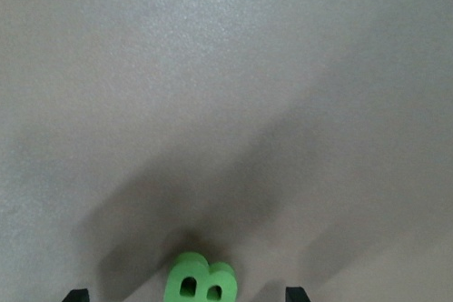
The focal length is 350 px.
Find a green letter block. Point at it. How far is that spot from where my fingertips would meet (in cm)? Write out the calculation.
Where the fingertips would meet: pixel (187, 296), depth ≈ 16.4 cm
Green letter block: pixel (201, 288), depth ≈ 14.9 cm
Forward = object depth - fingertip depth = 14.9 - 16.4 = -1.5 cm
Right of the fingertips ≈ 0.7 cm
Down from the fingertips ≈ -0.8 cm
Straight-line distance = √(forward² + right² + down²) = √((-1.5)² + 0.7² + (-0.8)²) = 1.8 cm
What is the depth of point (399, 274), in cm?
16.6
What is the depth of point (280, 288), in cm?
16.3
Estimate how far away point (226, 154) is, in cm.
14.8
